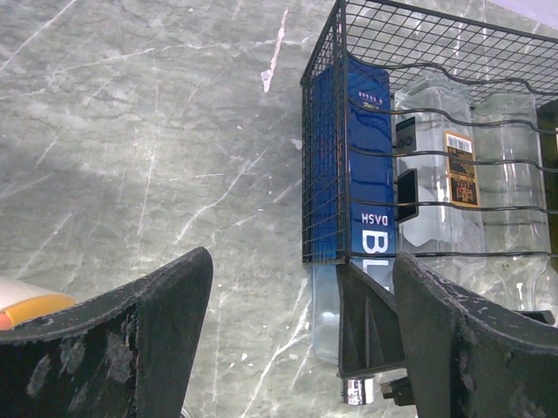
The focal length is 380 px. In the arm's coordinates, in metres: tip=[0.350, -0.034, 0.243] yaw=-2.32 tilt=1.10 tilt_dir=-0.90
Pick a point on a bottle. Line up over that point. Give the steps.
Bottle: pixel (512, 186)
Where the gripper would land: (244, 273)
Offset right in the image ≈ 0.229 m
Offset up in the image ≈ 0.079 m
Image right, in the arm's axes = (cos(yaw), sin(yaw)) = (cos(-2.32), sin(-2.32)) = (-0.681, -0.732)
Image up, in the arm's axes = (-sin(yaw), cos(yaw)) = (0.732, -0.681)
Move = offset right × image right + offset up × image up = 0.229 × (-0.681, -0.732) + 0.079 × (0.732, -0.681) = (-0.098, -0.221) m
Goal = tip + move = (0.350, -0.034) + (-0.098, -0.221) = (0.252, -0.255) m
Distance to move = √((-0.098)² + (-0.221)²) = 0.242 m
Lined up before moving (within 0.02 m)? 0.242 ≥ 0.02, so no
